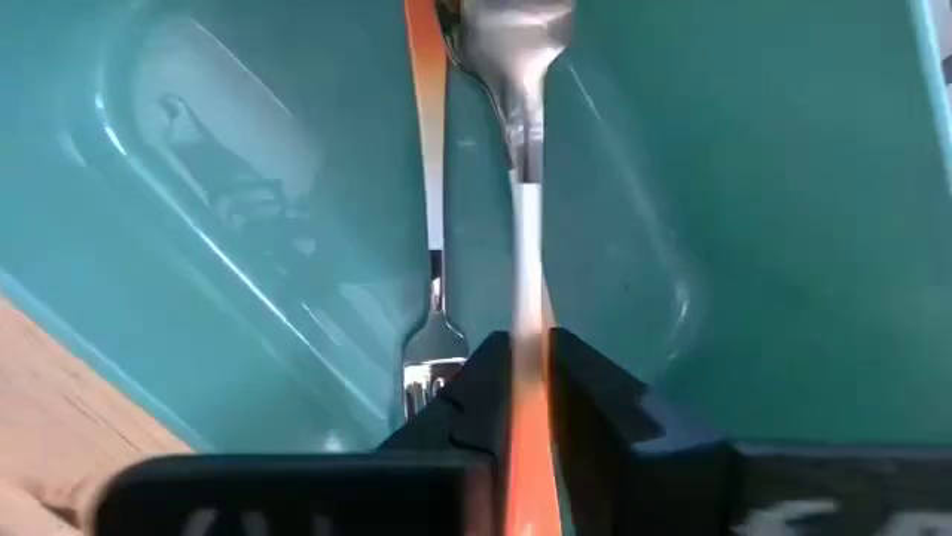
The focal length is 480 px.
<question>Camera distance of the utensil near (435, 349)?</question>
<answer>It's about 15.3 cm away.</answer>
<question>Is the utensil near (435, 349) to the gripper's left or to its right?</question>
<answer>Left, as far as I can tell.</answer>
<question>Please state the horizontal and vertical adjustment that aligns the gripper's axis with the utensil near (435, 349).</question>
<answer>It's 2.6 cm left and 2.1 cm down in the gripper's frame.</answer>
